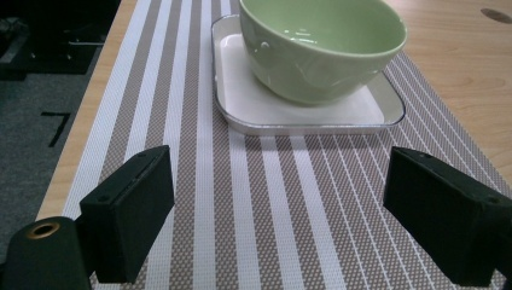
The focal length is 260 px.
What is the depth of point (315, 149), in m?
0.192
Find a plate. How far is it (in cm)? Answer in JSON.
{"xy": [260, 114], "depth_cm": 20.6}
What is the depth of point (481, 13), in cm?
40.8
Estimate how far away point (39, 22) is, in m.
1.038
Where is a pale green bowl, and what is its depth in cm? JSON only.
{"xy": [349, 30], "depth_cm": 23.4}
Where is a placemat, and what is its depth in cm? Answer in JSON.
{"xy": [279, 222], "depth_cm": 15.4}
